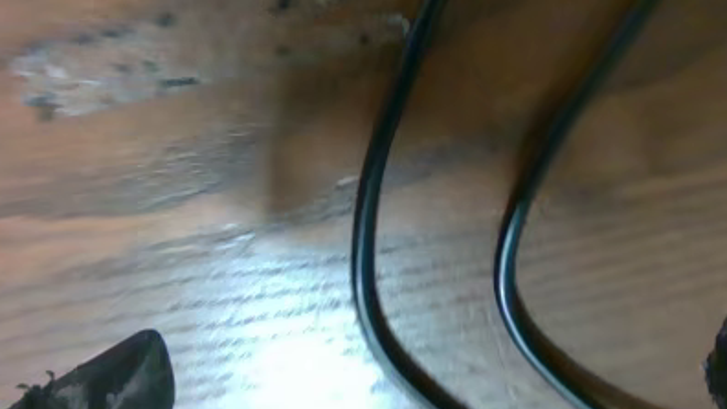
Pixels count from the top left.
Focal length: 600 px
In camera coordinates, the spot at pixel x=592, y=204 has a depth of 125 mm.
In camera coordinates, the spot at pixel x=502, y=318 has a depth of 134 mm.
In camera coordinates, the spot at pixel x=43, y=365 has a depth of 149 mm.
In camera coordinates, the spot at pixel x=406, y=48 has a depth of 121 mm.
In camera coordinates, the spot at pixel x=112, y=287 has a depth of 142 mm.
